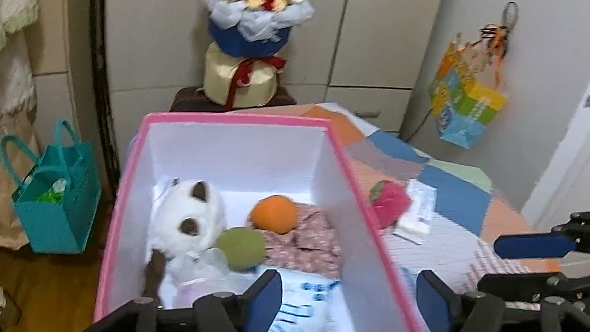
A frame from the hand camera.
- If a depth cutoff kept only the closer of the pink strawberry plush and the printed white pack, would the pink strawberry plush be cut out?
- yes
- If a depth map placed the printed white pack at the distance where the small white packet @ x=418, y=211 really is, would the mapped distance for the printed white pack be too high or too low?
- too high
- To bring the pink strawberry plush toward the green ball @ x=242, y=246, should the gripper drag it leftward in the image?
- yes
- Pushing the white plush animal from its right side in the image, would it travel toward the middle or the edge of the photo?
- the edge
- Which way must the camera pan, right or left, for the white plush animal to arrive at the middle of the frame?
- left
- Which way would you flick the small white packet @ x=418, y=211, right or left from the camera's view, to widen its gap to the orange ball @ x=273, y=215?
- right
